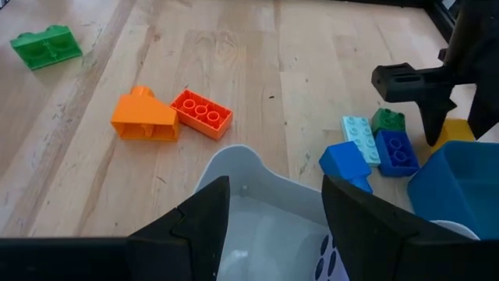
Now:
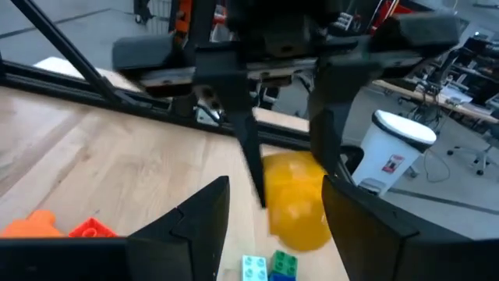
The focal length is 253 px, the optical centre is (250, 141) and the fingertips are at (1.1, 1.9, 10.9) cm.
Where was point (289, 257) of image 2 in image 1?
[395, 113]
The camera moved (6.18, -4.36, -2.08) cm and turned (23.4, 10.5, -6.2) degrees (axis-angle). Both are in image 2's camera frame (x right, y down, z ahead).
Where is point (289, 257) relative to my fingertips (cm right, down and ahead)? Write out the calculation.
Match in image 1: (395, 113)
Lens distortion: small
Corrected for the turn = (395, 113) rotated by (-23.4, -10.5, 6.2) degrees = (340, 230)
Parallax in x = 340 - 289 = 51 px
Pixels from centre = 340 - 250 = 90 px
Depth = (focal length * move right - pixels from centre * move ahead) / parallax = (253 * 6.18 - 90 * (-2.08)) / 51 = (1563.54 - (-187.2)) / 51 = 1750.74 / 51 = 34.3 cm
Right of the camera = (x - centre x) * depth / focal length = (289 - 250) * 34.3 / 253 = 5.3 cm
Down from the camera = (y - centre y) * depth / focal length = (257 - 141) * 34.3 / 253 = 15.7 cm
From the fingertips = (right, down, depth) - fingertips = (5.3, 15.7, 34.3) - (1.1, 1.9, 10.9) = (4.2, 13.8, 23.4) cm
Would closing now pinch that exact spot? no
